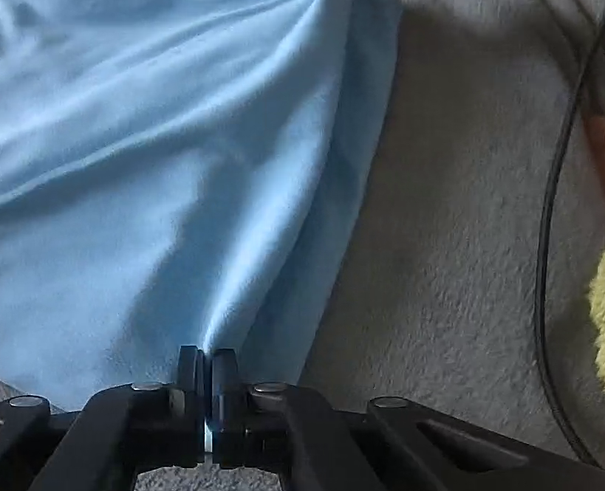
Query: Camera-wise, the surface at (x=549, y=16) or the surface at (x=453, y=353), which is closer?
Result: the surface at (x=453, y=353)
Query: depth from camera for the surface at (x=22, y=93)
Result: around 9.1 in
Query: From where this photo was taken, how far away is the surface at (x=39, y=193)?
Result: around 7.5 in
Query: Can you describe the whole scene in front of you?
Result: A light blue cloth with soft folds covers much of the left side of the view, and its lower part is between the fingers of my black gripper. Under and beside it is a grey, textured surface that looks like carpet. A black cable curves down the right side, with part of something fuzzy and yellow-green at the right edge.
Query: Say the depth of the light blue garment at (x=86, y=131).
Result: around 8.1 in
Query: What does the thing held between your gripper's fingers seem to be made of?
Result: It seems to be made of soft, smooth woven or knitted fabric.
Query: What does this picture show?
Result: A black two-fingered gripper is pinching a piece of light blue cloth above a grey, carpet-like surface.
